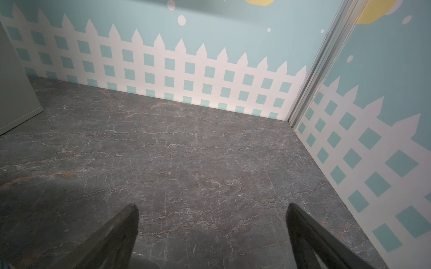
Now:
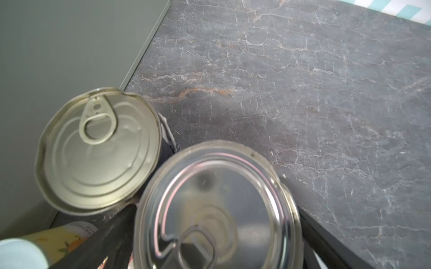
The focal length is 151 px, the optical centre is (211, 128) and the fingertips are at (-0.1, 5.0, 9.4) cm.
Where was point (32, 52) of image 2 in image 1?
out of view
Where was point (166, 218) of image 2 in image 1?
out of view
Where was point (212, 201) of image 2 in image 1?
out of view
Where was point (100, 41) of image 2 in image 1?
out of view
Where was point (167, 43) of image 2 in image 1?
[18, 138]
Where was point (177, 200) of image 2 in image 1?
out of view
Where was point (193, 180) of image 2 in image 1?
out of view
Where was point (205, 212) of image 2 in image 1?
out of view
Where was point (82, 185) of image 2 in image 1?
out of view
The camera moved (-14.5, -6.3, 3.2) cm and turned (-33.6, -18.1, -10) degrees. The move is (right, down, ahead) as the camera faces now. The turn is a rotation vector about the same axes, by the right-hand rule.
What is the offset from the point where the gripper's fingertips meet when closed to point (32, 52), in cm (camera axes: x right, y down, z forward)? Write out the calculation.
In image 1: out of view, so can't triangulate
Estimated depth ~ 11.7 cm
Right of the camera ~ -13.9 cm
Down from the camera ~ -5.5 cm
From the fingertips = (right, down, depth) - fingertips = (-13.9, -5.5, 11.7) - (-0.1, 5.0, 9.4) = (-13.8, -10.5, 2.3) cm
Is that point where the fingertips would close? no
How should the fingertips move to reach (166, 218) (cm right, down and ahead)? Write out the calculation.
In image 1: out of view, so can't triangulate
Estimated depth ~ 7.5 cm
Right of the camera ~ -2.3 cm
Down from the camera ~ 4.2 cm
From the fingertips = (right, down, depth) - fingertips = (-2.3, 4.2, 7.5) - (-0.1, 5.0, 9.4) = (-2.2, -0.8, -1.9) cm
Is that point where the fingertips would close? maybe
